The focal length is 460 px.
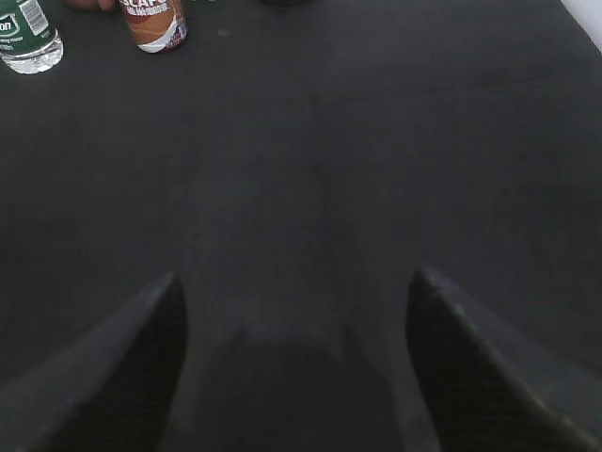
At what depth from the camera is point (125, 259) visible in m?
0.288

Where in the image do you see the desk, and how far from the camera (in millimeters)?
(375, 169), 322 millimeters

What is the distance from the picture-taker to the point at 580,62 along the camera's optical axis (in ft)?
1.248

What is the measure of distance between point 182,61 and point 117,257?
204mm

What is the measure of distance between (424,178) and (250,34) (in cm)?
22.8

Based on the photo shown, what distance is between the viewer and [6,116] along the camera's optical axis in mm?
380

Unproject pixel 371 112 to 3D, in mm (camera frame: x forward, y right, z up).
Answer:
(358, 53, 75)

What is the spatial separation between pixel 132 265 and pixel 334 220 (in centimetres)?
12.9

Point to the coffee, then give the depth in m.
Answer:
(154, 22), 0.378 m

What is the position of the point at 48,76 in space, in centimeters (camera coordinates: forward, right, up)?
(41.0, -22.4, 11.6)

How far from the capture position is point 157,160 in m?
0.339

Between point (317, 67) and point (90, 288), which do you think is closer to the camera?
point (90, 288)

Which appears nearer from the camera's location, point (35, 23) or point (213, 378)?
point (213, 378)

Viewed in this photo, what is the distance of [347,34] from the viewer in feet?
1.396

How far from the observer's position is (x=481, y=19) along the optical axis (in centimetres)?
42.7

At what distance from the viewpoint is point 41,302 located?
0.272m

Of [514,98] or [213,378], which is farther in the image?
[514,98]

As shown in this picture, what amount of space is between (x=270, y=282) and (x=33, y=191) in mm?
186

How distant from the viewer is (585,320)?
25.0 centimetres
